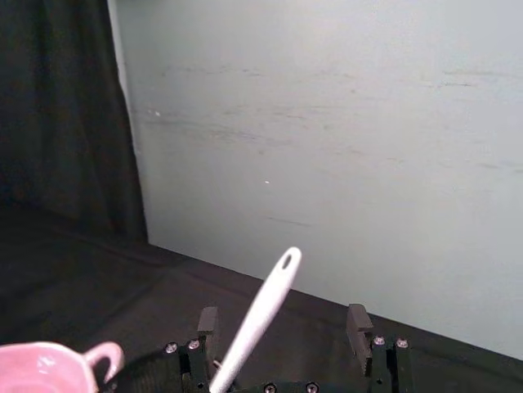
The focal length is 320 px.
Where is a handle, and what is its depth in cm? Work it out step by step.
Position in the image: (273, 292)
Endpoints: (245, 316), (266, 327)
Size in the image = √((266 - 245)² + (327 - 316)²) = 24 px
Real size ≈ 1.5 cm
Distance = focal length × real size / size in the image = 320 × 1.5 / 24 = 20.0 cm
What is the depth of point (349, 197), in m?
0.681
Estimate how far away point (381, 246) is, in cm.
68.7
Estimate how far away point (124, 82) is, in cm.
83.8
